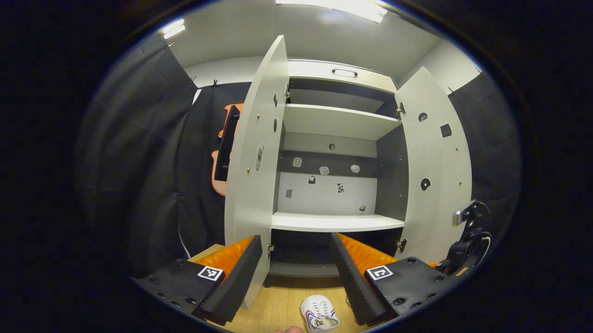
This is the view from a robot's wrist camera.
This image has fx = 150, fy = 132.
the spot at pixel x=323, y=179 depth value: 0.641 metres
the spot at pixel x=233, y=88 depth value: 0.931 metres
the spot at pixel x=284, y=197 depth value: 0.634 metres
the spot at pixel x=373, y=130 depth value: 0.572 metres
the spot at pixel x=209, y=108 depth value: 0.880 metres
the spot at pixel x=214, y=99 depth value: 0.898 metres
